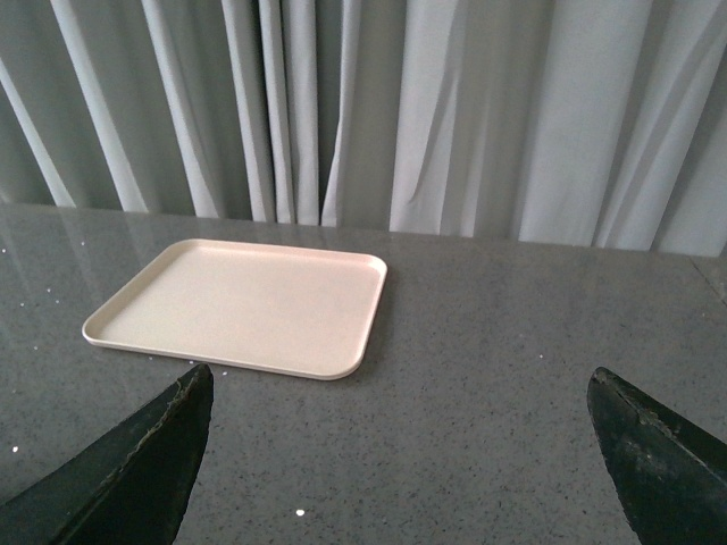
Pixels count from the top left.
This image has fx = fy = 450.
Guess how far the spot at pixel (x=579, y=65) is from the lens. Answer: 19.8 inches
Tell me if the spot at pixel (x=143, y=184) is farther away than the spot at pixel (x=484, y=85). True or false? Answer: true
Please report the distance between the lens and the spot at pixel (x=301, y=40). Answer: 21.6 inches
Okay, the spot at pixel (x=429, y=323) versus the spot at pixel (x=360, y=393): which one's closer to the camera? Answer: the spot at pixel (x=360, y=393)
Where along the depth axis is the spot at pixel (x=441, y=239), counting from the camera? Answer: 26.2 inches
Compute the norm of the vector from the spot at pixel (x=579, y=65) to the spot at pixel (x=484, y=85). Answer: 4.1 inches
What's the straight distance from the spot at pixel (x=429, y=323) over to the spot at pixel (x=441, y=239)? Answer: 8.0 inches
